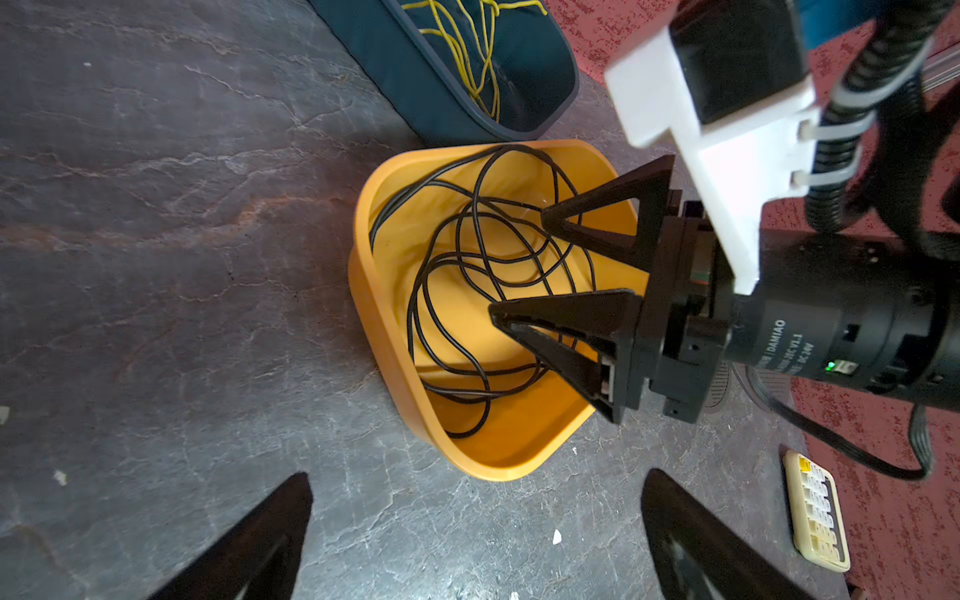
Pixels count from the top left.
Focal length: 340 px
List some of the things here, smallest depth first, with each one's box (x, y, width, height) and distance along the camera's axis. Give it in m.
yellow cable: [402, 0, 146, 122]; 0.244 m
black cable: [370, 144, 212, 295]; 0.252 m
dark blue plastic bin: [310, 0, 269, 146]; 0.309 m
white power strip: [782, 450, 68, 122]; 0.453 m

